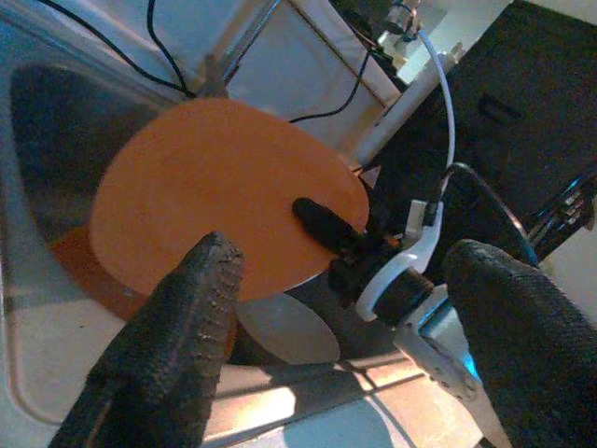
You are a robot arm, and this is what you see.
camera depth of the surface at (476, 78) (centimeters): 60.9
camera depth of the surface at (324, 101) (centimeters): 70.7
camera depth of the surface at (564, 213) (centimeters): 57.1
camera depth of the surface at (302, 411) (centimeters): 22.8
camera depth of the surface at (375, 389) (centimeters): 30.6
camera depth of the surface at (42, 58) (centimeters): 34.3
